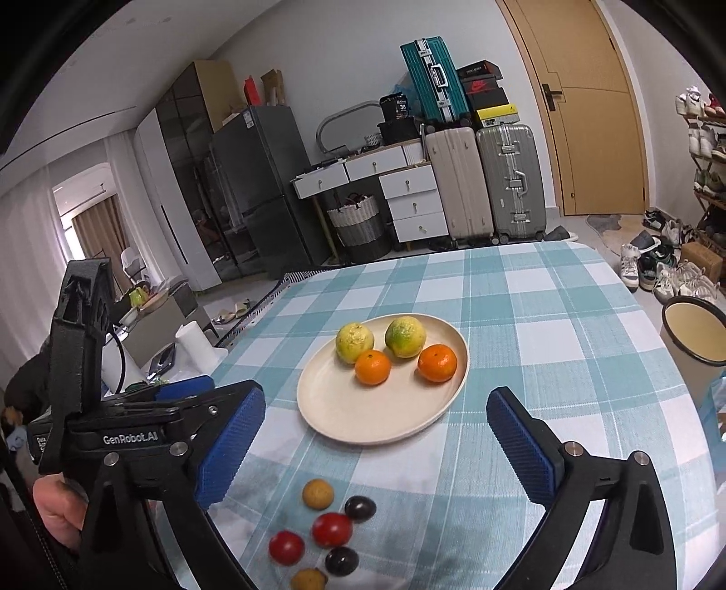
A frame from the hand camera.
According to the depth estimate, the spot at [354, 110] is 176 cm from the camera.
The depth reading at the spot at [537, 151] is 159 cm.
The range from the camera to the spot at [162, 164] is 208 cm.
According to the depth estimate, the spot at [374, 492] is 20 cm from the camera.
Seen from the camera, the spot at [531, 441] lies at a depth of 7 cm.
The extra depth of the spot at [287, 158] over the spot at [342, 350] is 153 cm.
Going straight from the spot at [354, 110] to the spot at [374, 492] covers 234 cm.
